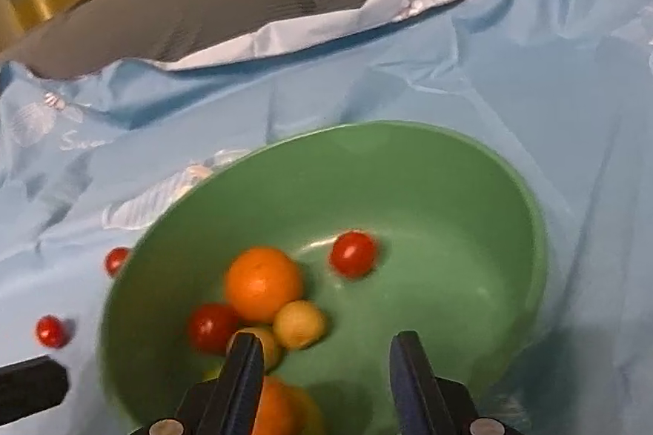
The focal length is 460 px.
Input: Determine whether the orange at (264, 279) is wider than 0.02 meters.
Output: Yes.
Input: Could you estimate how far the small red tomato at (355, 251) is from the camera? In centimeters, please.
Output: The small red tomato at (355, 251) sits about 26.0 centimeters away.
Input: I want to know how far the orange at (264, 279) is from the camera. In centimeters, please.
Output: About 24.9 centimeters.
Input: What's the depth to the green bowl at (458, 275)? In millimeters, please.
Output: Approximately 241 millimeters.
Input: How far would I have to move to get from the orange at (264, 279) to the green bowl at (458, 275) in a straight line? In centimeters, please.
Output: The distance is about 10.6 centimeters.
